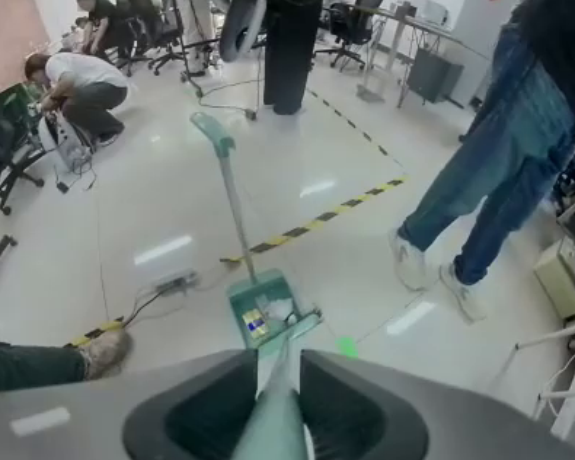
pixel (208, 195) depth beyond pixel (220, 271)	21.5cm
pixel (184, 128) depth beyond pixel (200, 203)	36.6cm
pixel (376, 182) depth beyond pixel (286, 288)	42.4cm
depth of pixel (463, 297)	82.8cm
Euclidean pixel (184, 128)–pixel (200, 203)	76.1cm
